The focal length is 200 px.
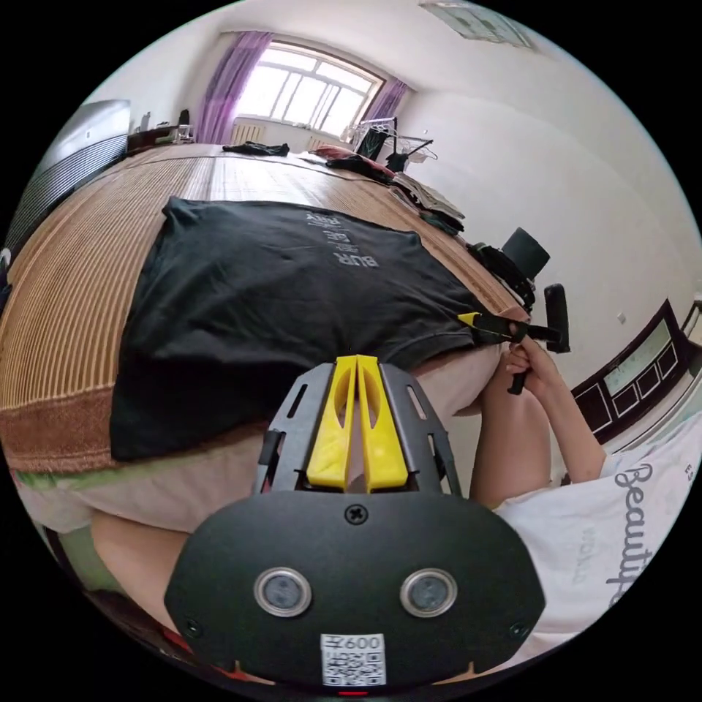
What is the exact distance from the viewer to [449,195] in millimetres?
2414

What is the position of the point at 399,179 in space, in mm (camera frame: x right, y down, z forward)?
(276, -1151, 1014)

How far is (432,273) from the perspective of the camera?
22.58 inches

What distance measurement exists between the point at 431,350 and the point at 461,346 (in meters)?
0.106

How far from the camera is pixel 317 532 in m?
0.041

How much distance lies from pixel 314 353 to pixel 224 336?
99 millimetres

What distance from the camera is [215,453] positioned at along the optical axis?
0.136m

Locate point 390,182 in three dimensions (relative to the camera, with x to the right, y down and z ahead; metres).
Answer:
(0.225, -1.186, 1.081)

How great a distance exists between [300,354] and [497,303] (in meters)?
0.829

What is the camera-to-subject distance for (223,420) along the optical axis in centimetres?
14.8

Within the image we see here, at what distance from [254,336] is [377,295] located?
224 mm

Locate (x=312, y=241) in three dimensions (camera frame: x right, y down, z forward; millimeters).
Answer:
(-89, -235, 371)

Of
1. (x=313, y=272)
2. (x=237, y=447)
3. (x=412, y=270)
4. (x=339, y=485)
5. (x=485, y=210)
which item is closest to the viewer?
(x=339, y=485)

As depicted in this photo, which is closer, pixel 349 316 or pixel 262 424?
pixel 262 424

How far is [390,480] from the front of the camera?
0.062 m

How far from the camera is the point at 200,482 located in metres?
0.117

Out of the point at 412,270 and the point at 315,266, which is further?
the point at 412,270

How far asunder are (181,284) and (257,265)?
0.369ft

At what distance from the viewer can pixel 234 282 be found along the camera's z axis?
0.737ft

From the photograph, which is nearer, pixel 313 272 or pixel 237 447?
pixel 237 447

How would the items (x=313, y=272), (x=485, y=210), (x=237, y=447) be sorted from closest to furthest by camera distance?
(x=237, y=447), (x=313, y=272), (x=485, y=210)

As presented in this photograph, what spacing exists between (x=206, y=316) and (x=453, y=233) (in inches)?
61.62

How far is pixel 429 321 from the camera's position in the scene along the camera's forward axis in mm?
379
